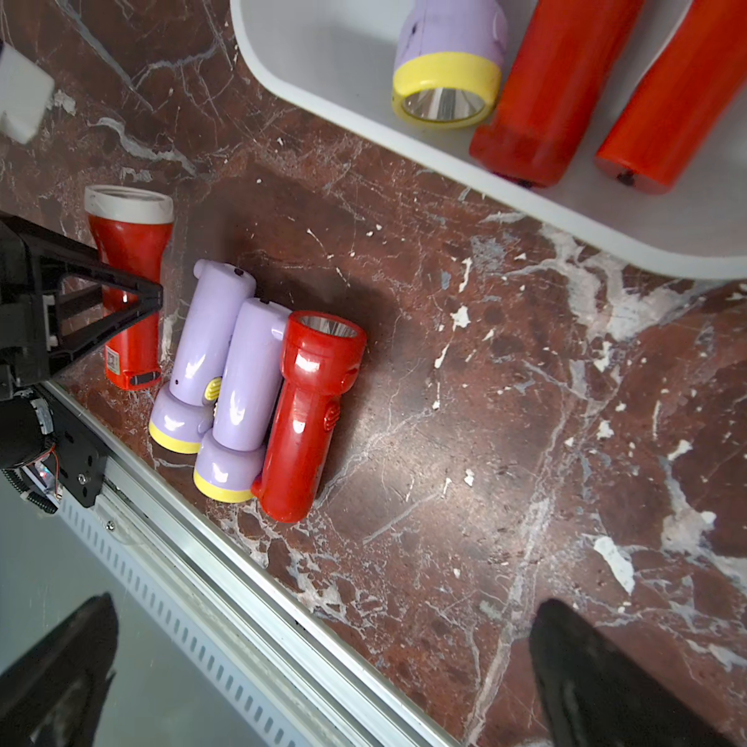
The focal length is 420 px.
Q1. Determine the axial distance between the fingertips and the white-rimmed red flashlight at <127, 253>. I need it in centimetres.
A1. about 18.9cm

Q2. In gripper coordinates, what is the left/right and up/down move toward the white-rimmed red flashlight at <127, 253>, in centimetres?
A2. left: 11.5cm / up: 3.7cm

